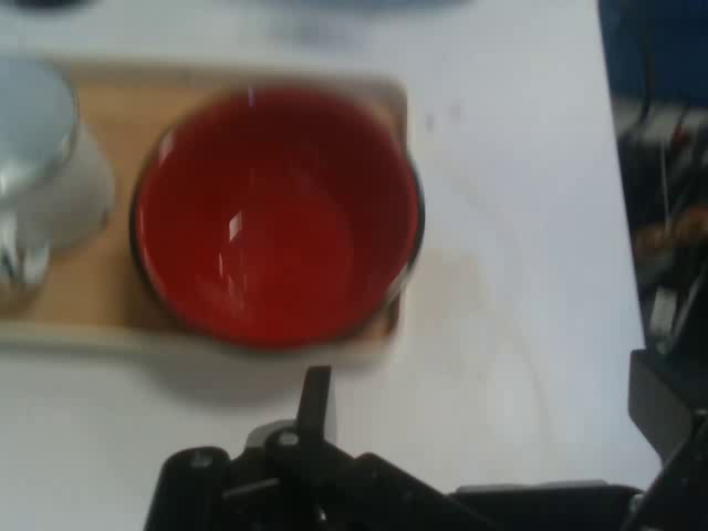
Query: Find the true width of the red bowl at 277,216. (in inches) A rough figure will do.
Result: Somewhere near 6 in.
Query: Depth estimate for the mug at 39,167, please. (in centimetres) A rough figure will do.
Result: 32 cm.
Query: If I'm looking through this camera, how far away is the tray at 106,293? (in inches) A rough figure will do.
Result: I'd estimate 15 in.
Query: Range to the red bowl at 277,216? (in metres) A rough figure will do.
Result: 0.39 m, roughly.
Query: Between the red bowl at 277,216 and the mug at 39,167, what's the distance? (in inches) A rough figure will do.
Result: Close to 5 in.
